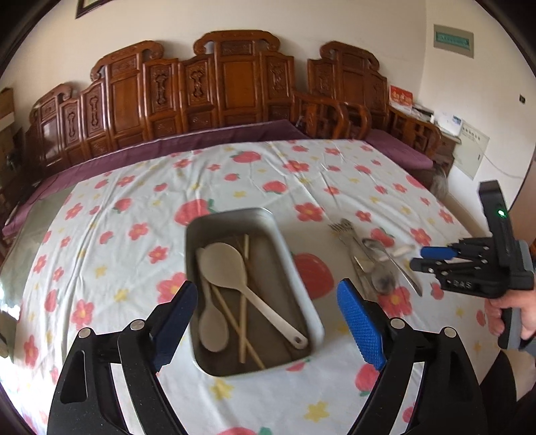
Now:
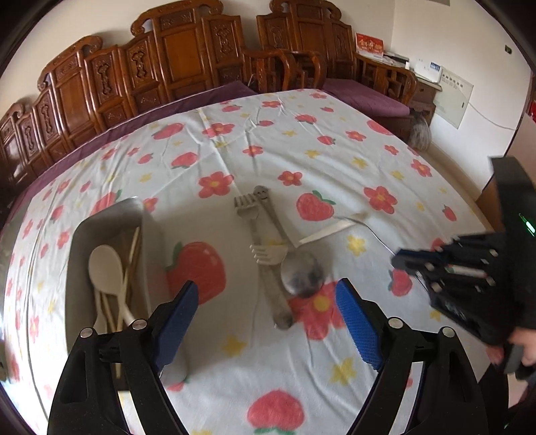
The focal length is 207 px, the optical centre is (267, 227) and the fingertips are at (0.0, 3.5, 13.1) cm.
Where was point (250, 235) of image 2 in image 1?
[347, 252]
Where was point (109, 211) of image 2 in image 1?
[228, 215]
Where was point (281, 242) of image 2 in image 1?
[367, 259]
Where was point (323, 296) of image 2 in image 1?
[396, 295]
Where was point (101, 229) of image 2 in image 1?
[211, 229]
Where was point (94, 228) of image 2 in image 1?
[205, 227]
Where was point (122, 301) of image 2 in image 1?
[251, 296]
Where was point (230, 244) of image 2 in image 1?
[333, 257]
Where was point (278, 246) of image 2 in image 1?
[365, 261]
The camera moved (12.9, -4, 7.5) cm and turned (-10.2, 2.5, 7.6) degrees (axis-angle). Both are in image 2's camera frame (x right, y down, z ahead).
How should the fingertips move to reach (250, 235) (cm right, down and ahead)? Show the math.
Same point in image 1: (347, 252)
Lens distortion: small
With the camera's turn undone = (347, 252) rotated by (10.2, -2.5, -7.6) degrees = (337, 205)
Disparity in x = 337 − 250 = 87 px
Pixels from centre = 337 − 267 = 70 px
Depth = (focal length × move right − pixels from centre × move ahead) ÷ disparity = (207 × 12.9 − 70 × 7.5) ÷ 87 = (2670.3 − 525) ÷ 87 = 2145.3 ÷ 87 = 24.7 cm
Right of the camera = (x − centre x) × depth ÷ focal length = (250 − 267) × 24.7 ÷ 207 = -2.0 cm
Down from the camera = (y − centre y) × depth ÷ focal length = (235 − 227) × 24.7 ÷ 207 = 1.0 cm
From the fingertips = (right, down, depth) − fingertips = (-2.0, 1.0, 24.7) − (0.0, 3.5, 13.1) = (-2.0, -2.5, 11.6) cm
Between the fingers? no
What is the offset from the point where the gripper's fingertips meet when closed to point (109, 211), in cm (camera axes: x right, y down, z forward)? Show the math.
Same point in image 1: (228, 215)
Lens distortion: too large to triangulate
Depth by eye ≈ 20.4 cm
Right of the camera ≈ -20.0 cm
Down from the camera ≈ -2.1 cm
From the fingertips = (right, down, depth) − fingertips = (-20.0, -2.1, 20.4) − (0.0, 3.5, 13.1) = (-20.0, -5.6, 7.3) cm
Between the fingers? no
